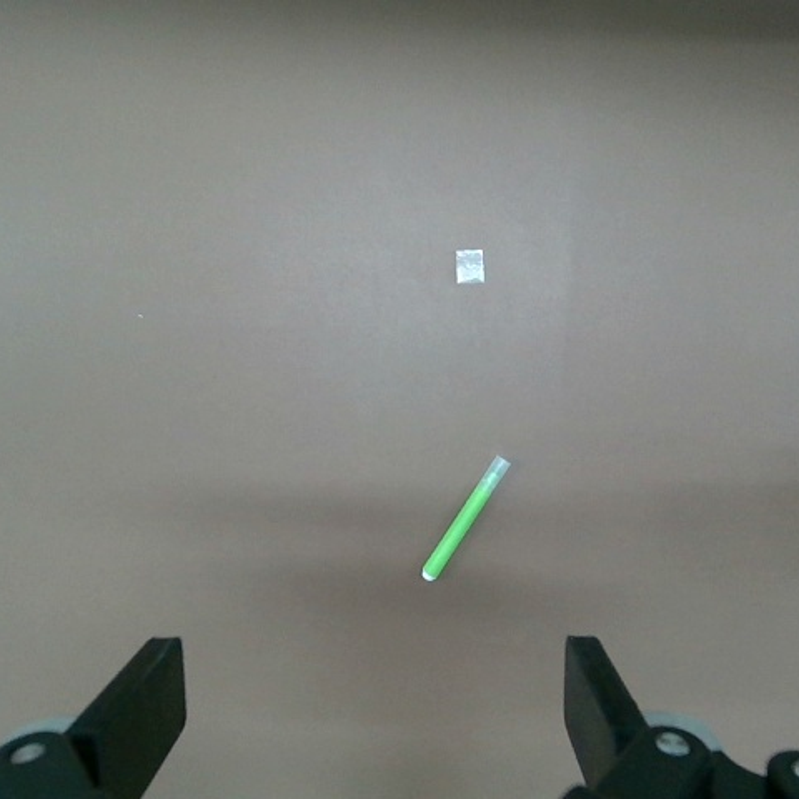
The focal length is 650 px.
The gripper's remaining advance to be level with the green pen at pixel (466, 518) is 41.7 centimeters.
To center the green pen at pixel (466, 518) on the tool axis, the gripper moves 5.5 centimeters to the right and 7.6 centimeters down.
